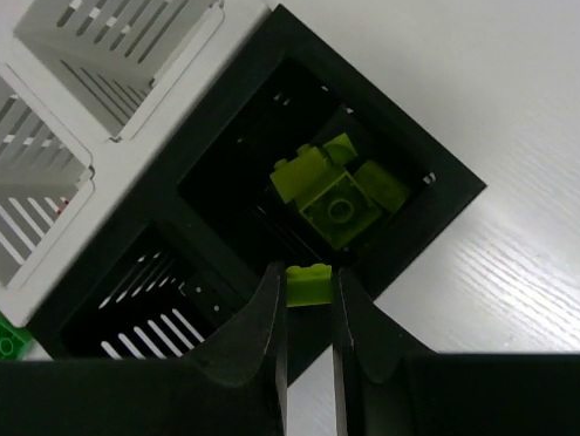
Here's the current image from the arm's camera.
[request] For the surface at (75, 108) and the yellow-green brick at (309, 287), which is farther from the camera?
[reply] The surface at (75, 108).
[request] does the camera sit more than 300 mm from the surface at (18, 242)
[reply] No.
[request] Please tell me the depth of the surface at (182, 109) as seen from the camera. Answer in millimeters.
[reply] 195 mm.
